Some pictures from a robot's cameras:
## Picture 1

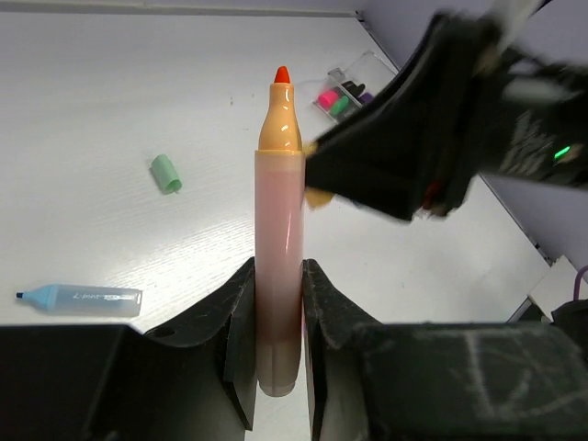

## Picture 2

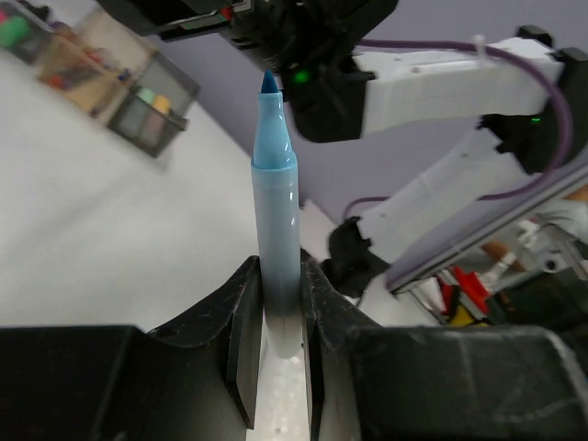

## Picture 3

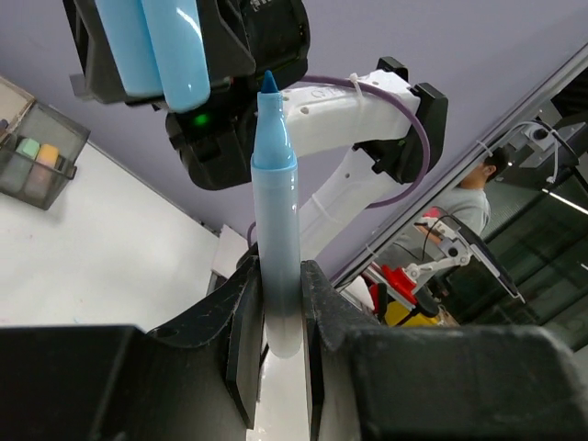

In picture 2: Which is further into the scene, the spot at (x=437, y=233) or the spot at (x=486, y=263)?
the spot at (x=486, y=263)
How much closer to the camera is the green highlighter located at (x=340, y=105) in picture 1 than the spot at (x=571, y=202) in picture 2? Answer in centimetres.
85.0 cm
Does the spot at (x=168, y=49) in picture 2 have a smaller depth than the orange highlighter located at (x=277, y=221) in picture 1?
no
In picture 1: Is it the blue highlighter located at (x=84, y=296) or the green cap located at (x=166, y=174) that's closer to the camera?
the blue highlighter
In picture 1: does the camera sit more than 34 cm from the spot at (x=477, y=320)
yes
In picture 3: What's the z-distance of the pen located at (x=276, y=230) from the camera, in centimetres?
11.3 cm
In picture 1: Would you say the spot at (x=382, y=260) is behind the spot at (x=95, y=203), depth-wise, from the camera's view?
yes
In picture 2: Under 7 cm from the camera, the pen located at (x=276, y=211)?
no
